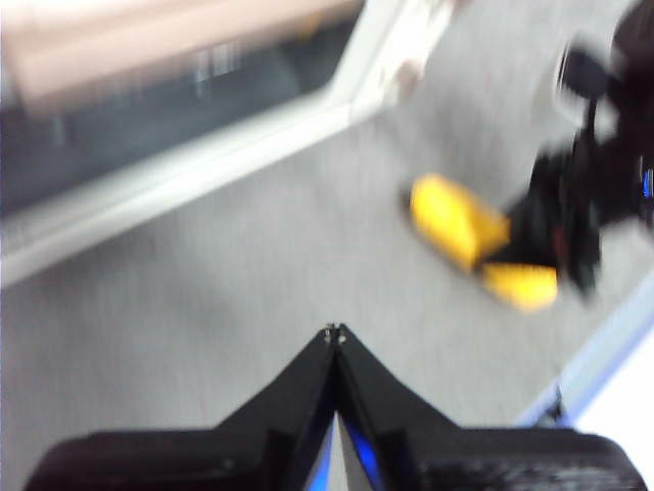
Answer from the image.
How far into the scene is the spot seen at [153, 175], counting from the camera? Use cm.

27.9

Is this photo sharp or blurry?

The photo is blurry.

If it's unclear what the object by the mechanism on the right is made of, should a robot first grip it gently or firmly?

Gently

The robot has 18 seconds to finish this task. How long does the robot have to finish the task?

The robot has 18 seconds.

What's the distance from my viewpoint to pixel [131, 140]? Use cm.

28.0

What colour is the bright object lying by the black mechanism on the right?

It is yellow.

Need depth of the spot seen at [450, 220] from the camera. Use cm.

37.4

